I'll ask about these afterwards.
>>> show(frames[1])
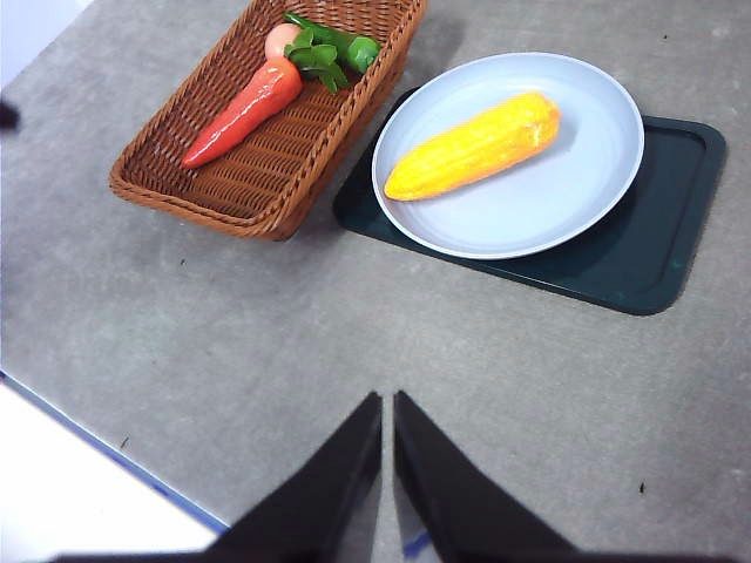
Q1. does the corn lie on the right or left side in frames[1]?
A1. Right.

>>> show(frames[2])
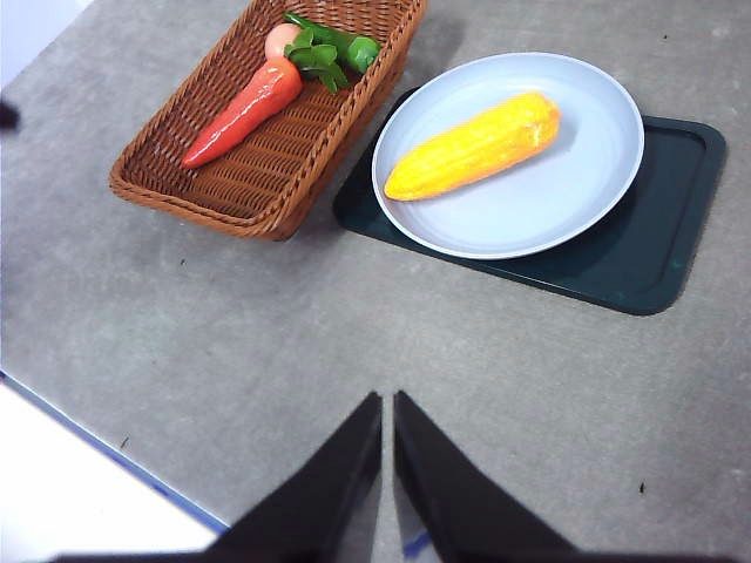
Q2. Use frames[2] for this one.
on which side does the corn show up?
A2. Right.

